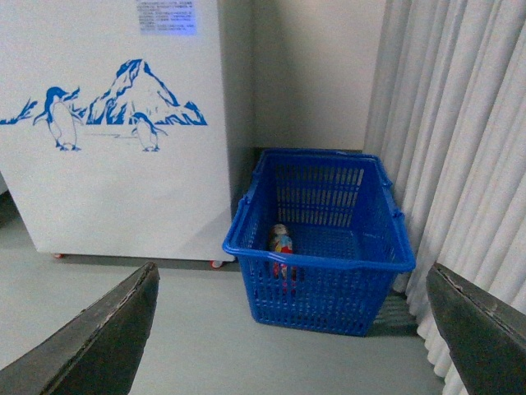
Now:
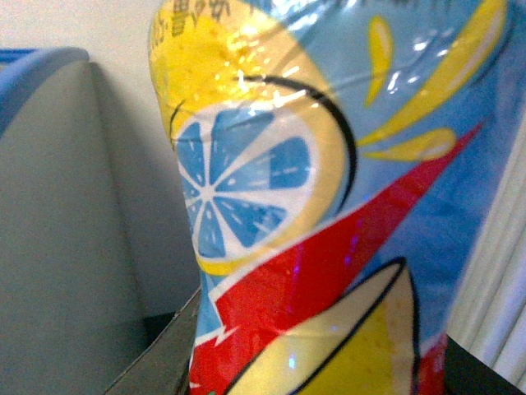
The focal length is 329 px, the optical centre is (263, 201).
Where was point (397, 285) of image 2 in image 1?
moved
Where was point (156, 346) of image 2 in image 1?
on the gripper
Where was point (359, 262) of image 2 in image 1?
moved
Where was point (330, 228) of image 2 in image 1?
out of view
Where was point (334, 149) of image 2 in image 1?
out of view
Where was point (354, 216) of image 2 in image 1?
out of view
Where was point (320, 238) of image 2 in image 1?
out of view
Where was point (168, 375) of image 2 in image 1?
on the gripper
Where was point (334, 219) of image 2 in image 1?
out of view
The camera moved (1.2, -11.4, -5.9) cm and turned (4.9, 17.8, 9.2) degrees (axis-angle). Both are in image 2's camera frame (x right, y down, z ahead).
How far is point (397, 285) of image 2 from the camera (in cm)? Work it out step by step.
Match in image 1: it moved, so can't triangulate
Depth by eye ≈ 6.6 cm
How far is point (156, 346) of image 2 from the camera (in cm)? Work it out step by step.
Match in image 1: it moves with the camera, so can't triangulate
Depth by eye ≈ 6.6 cm
